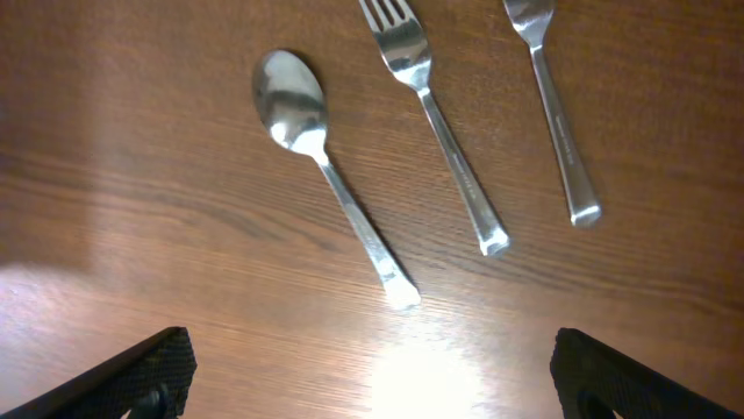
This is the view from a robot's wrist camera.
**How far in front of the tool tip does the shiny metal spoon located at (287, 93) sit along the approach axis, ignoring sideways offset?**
The shiny metal spoon located at (287, 93) is 16.9 centimeters ahead.

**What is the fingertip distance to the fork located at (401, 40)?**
18.8 centimeters.

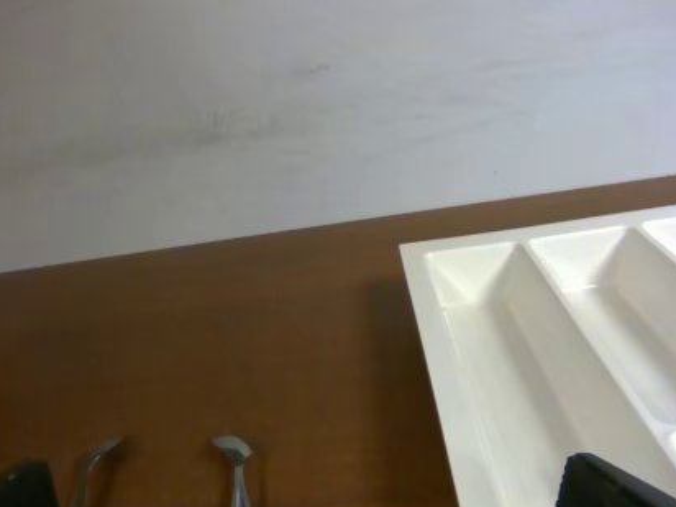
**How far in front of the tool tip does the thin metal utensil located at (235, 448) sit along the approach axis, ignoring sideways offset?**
The thin metal utensil located at (235, 448) is 18.5 centimeters ahead.

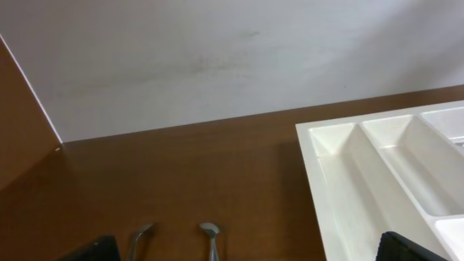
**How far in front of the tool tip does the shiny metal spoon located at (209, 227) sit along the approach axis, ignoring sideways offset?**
The shiny metal spoon located at (209, 227) is 18.8 centimeters ahead.

